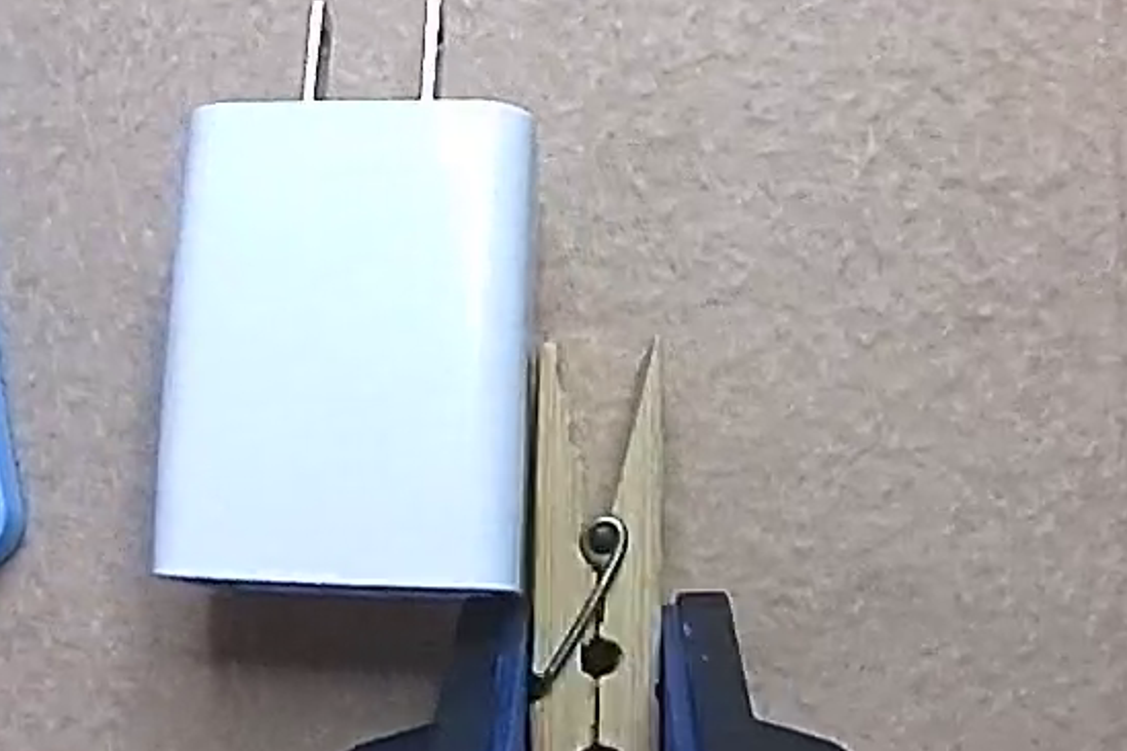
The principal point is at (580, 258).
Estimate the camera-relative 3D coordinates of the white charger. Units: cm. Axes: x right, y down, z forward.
(-2.2, -0.6, 11.7)
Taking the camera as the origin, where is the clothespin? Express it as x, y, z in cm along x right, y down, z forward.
(0.0, 2.6, 12.7)
